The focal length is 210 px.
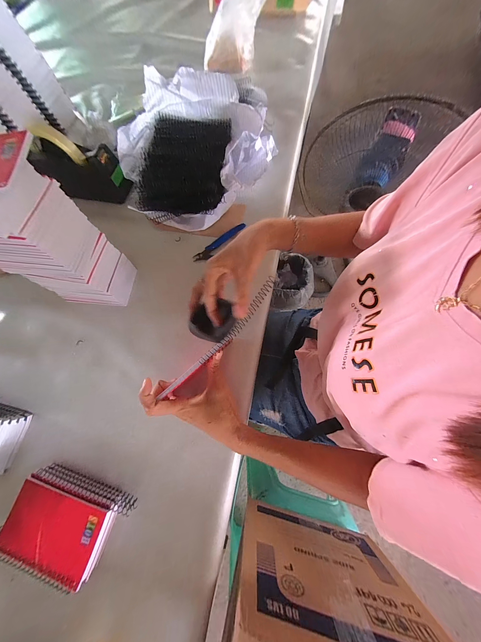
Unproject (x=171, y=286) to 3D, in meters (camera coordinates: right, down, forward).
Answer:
(-0.138, -0.069, 0.427)

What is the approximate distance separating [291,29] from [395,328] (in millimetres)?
951

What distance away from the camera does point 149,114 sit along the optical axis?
0.44m

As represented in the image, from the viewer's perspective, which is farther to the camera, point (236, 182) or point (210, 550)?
point (236, 182)

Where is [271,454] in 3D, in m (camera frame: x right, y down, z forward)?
(0.042, 0.177, 0.285)

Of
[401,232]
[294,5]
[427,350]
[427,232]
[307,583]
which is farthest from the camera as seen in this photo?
[294,5]

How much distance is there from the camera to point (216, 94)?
41.8 centimetres

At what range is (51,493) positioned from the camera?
292mm

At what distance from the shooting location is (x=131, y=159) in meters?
0.45

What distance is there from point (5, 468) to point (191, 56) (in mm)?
1091

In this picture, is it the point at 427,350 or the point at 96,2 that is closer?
the point at 427,350

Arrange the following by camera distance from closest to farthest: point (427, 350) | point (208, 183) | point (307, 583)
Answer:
point (427, 350)
point (307, 583)
point (208, 183)

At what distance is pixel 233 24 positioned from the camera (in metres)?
0.52

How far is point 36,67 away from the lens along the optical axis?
1.599ft

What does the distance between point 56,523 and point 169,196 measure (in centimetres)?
53.4

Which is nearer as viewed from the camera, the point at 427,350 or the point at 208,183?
the point at 427,350

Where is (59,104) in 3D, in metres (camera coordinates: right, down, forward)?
(-0.460, -0.550, 0.545)

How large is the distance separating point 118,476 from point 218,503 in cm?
15.5

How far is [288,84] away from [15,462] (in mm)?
1004

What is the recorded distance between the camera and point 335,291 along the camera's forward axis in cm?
31.4

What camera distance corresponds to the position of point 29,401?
14.55 inches

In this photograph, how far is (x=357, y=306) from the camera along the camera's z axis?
0.27 m

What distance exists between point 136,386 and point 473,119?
0.52m
